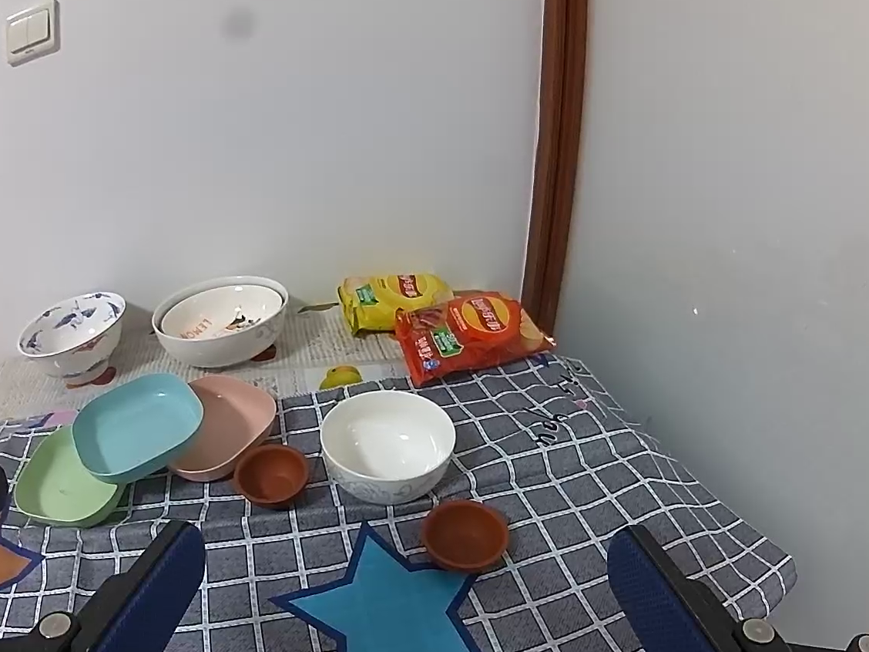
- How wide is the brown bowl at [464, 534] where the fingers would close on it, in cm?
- Around 7.2 cm, I'd say.
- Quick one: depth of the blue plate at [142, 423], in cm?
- It's 45.5 cm away.
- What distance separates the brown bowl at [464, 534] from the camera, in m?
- Its depth is about 0.388 m.
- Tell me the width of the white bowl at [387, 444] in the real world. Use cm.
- Roughly 11.9 cm.
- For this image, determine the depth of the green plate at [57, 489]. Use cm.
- Somewhere near 40.8 cm.
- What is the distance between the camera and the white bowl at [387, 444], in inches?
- The white bowl at [387, 444] sits about 18.4 in away.
